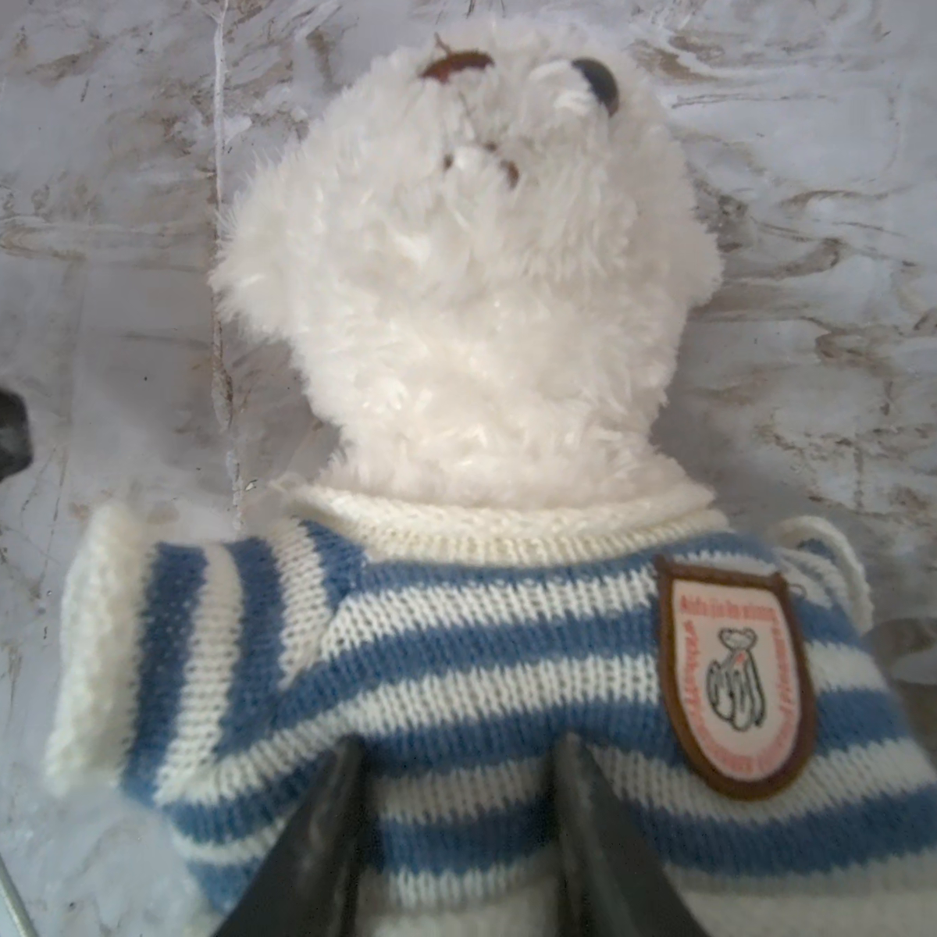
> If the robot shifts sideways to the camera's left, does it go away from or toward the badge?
away from
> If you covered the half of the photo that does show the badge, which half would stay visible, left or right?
left
